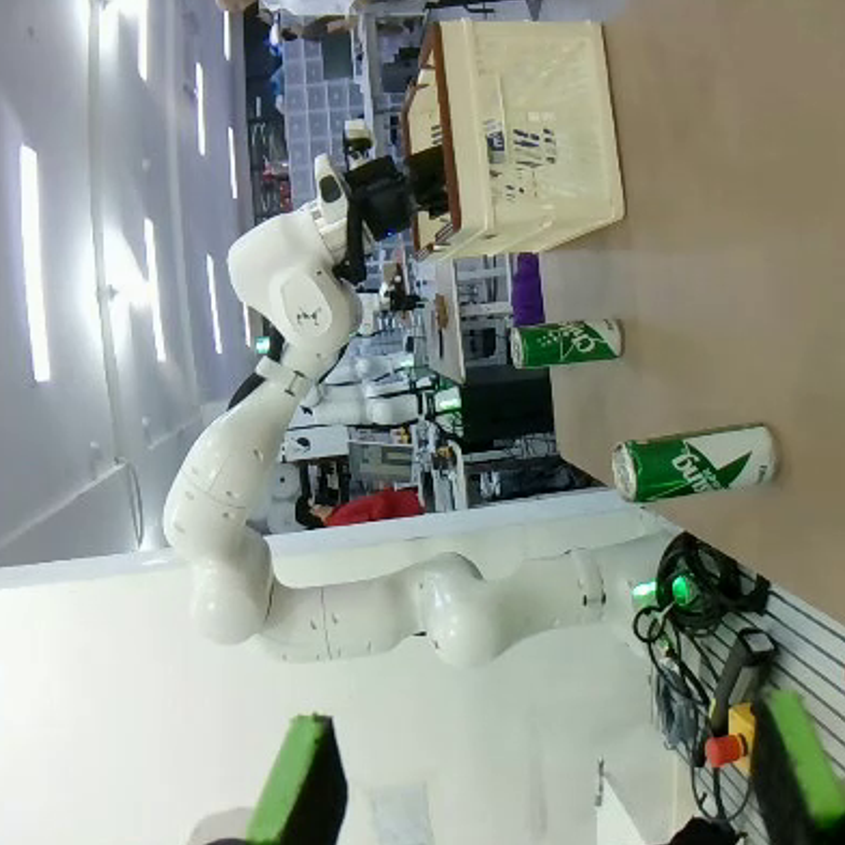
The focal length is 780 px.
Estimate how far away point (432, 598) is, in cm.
108.7
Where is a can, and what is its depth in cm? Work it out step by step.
Location: (729, 458)
Opposite edges: (690, 437), (698, 492)
Size in the image = √((698 - 690)² + (492 - 437)²) = 56 px
Physical size ≈ 4.6 cm
Distance from the camera = focal length · physical size / size in the image = 780 · 4.6 / 56 = 64.1 cm
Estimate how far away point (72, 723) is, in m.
1.94
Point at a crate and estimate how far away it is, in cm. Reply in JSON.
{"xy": [514, 95], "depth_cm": 81.8}
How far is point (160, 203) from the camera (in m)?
4.77
